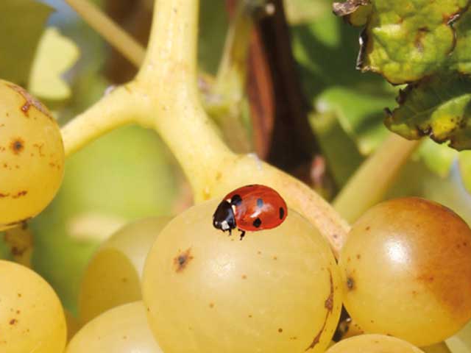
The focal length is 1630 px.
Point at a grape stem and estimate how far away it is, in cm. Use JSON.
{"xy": [374, 176], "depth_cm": 18.0}
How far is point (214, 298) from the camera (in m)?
0.13
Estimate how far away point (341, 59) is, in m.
0.22
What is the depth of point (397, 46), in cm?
14.0
